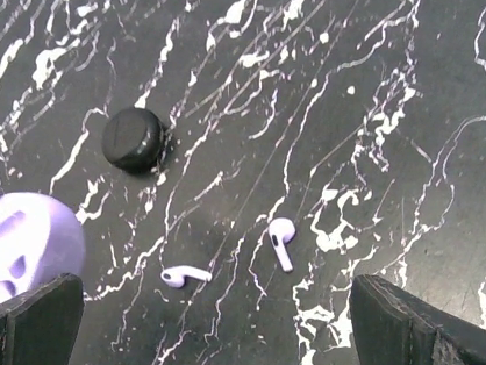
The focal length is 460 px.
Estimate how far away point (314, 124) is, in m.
0.31
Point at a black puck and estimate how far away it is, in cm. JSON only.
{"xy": [136, 141], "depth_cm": 33.1}
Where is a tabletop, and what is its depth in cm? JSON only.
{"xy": [449, 123], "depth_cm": 27.5}
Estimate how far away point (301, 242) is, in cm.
28.7
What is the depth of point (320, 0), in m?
0.33
